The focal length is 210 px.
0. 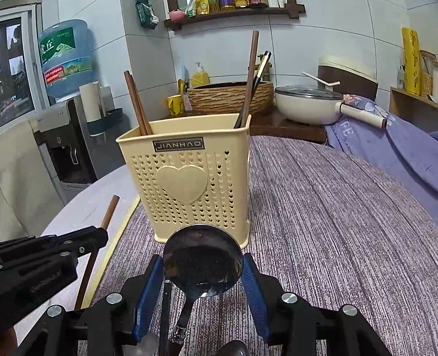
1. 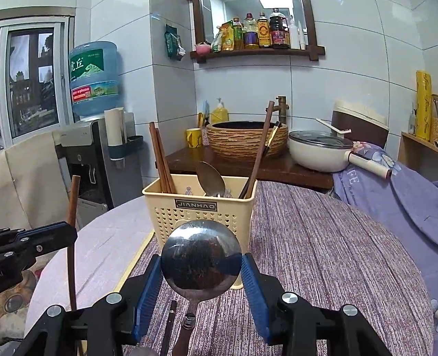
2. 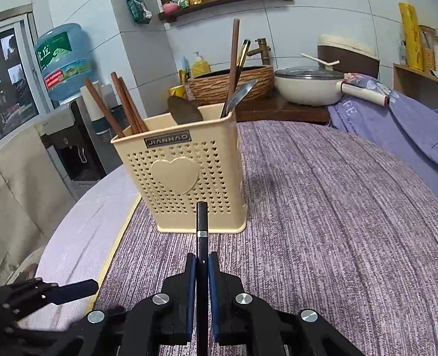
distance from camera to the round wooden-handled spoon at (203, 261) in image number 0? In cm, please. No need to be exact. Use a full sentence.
The round wooden-handled spoon at (203, 261) in image number 0 is at a depth of 11 centimeters.
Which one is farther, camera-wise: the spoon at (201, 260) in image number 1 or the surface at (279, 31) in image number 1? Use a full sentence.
As for the spoon at (201, 260) in image number 1 and the surface at (279, 31) in image number 1, the farther away is the surface at (279, 31) in image number 1.
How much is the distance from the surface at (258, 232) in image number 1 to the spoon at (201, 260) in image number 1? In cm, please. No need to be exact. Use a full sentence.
Between the surface at (258, 232) in image number 1 and the spoon at (201, 260) in image number 1, the distance is 34 centimeters.
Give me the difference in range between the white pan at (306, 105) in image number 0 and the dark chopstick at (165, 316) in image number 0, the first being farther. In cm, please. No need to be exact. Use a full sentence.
How much farther the white pan at (306, 105) in image number 0 is than the dark chopstick at (165, 316) in image number 0 from the camera: 49 centimeters.
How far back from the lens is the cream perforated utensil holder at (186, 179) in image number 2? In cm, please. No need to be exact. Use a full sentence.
Seen from the camera, the cream perforated utensil holder at (186, 179) in image number 2 lies at a depth of 24 centimeters.
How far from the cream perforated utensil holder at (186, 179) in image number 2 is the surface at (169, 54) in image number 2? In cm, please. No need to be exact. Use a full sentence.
The Euclidean distance from the surface at (169, 54) in image number 2 to the cream perforated utensil holder at (186, 179) in image number 2 measures 117 centimeters.
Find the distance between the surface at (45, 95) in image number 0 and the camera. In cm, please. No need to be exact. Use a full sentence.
The distance between the camera and the surface at (45, 95) in image number 0 comes out to 81 centimeters.
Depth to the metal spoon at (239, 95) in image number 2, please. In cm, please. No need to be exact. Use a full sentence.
In camera coordinates, the metal spoon at (239, 95) in image number 2 has a depth of 21 centimeters.
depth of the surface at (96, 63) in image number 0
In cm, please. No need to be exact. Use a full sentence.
From the lens, the surface at (96, 63) in image number 0 is about 84 centimeters away.
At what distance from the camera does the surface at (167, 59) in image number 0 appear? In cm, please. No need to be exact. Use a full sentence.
The camera sees the surface at (167, 59) in image number 0 at a depth of 109 centimeters.
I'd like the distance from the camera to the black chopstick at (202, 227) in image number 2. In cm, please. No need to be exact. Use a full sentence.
The estimated depth of the black chopstick at (202, 227) in image number 2 from the camera is 12 centimeters.
